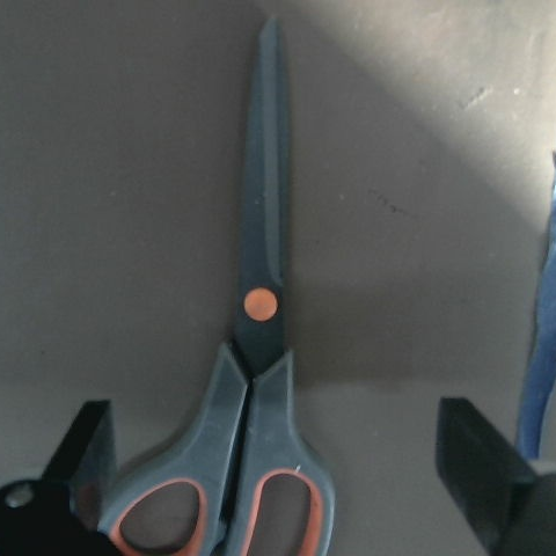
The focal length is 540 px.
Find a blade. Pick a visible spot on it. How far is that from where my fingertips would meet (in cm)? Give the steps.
Where the fingertips would meet: pixel (275, 408), depth ≈ 15.9 cm
Blade: pixel (258, 338), depth ≈ 16.6 cm
Forward = object depth - fingertip depth = 16.6 - 15.9 = 0.7 cm
Right of the fingertips ≈ -0.5 cm
Down from the fingertips ≈ -2.0 cm
Straight-line distance = √(forward² + right² + down²) = √(0.7² + (-0.5)² + (-2.0)²) = 2.2 cm
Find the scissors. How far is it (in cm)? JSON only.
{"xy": [241, 443], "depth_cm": 17.4}
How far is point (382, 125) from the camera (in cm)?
15.5
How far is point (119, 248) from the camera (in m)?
0.17
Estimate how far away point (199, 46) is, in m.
0.15
